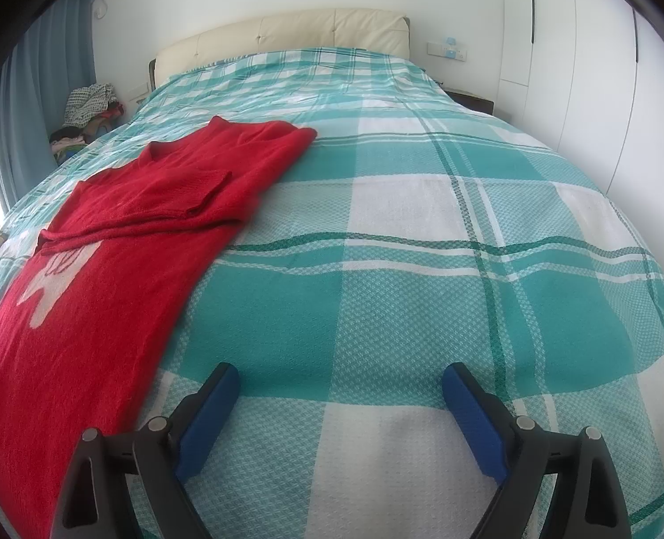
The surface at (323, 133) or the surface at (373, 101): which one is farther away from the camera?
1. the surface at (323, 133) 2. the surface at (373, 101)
2

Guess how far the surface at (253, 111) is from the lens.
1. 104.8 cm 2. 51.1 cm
2

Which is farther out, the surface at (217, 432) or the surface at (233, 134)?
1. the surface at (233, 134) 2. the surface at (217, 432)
1

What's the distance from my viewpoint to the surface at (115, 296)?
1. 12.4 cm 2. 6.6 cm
1

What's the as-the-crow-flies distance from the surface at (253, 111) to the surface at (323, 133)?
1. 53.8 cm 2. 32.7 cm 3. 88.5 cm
2

